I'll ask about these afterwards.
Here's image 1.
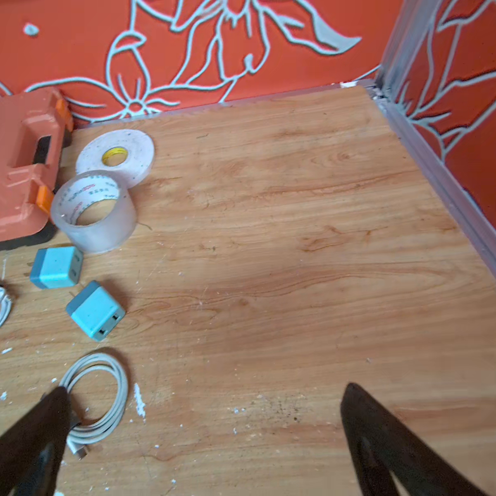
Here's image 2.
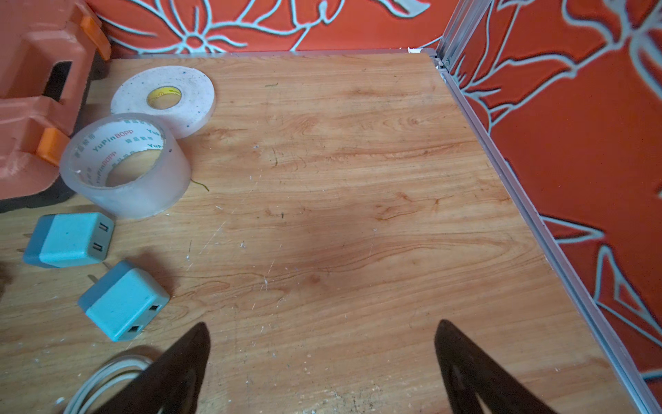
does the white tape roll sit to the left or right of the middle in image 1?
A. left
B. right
A

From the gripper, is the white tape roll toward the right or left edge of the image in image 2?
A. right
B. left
B

